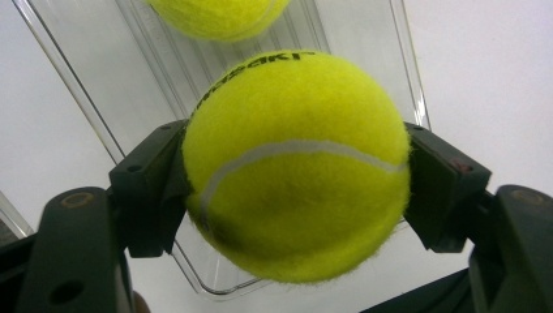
In the comparison between the point at (206, 286) and the point at (321, 18), the closer to the camera is the point at (321, 18).
The picture puts the point at (33, 31) at a depth of 5.4 in.
Judging by eye, the point at (219, 110) is 2.8 in from the camera.
Comparing how far the point at (243, 35) and the point at (294, 260) are from the camera, the nearer is the point at (294, 260).
